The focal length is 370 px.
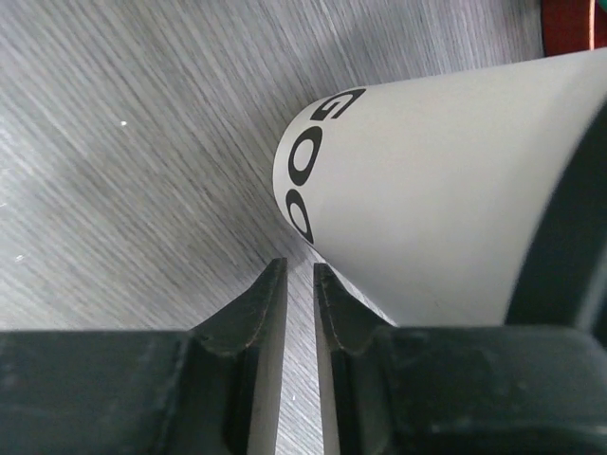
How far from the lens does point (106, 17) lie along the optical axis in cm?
10.1

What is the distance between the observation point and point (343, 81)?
0.145 m

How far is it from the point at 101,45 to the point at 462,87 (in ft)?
0.313

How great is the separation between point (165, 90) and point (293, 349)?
123mm

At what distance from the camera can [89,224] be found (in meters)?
0.114

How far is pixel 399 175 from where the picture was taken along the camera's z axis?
78 millimetres

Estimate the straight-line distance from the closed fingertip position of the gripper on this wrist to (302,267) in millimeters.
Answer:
13

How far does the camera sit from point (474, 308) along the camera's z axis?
62mm

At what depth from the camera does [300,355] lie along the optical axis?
0.178 metres

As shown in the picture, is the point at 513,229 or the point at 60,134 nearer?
the point at 513,229

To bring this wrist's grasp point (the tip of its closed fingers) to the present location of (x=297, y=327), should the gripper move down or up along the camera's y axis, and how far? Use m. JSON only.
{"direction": "down", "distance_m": 0.028}

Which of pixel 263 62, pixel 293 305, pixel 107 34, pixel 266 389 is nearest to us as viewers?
pixel 266 389

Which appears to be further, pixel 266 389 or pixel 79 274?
pixel 79 274

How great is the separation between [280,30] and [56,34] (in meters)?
0.066

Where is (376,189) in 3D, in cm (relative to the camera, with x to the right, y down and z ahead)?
(1.6, -0.9, 8.4)

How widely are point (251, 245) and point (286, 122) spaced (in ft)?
0.159

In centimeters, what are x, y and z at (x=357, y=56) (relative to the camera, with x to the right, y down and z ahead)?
(2.0, -6.7, 14.4)

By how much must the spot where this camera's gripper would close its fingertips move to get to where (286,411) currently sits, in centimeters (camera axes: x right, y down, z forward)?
(-0.6, 7.5, 3.6)

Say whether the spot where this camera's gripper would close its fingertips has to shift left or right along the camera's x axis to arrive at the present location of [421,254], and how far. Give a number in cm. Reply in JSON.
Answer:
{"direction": "right", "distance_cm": 2.6}

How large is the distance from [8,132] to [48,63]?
2.1 cm

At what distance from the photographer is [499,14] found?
17.8 centimetres

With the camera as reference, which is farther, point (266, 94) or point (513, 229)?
point (266, 94)

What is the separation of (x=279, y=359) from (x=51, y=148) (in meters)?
0.089

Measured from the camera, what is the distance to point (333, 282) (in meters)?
0.118

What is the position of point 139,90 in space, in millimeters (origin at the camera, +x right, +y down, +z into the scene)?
(-49, -41, 110)

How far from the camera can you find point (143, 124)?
0.113m

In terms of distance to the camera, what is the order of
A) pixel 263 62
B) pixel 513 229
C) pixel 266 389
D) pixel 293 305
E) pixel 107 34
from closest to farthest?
pixel 513 229, pixel 266 389, pixel 107 34, pixel 263 62, pixel 293 305
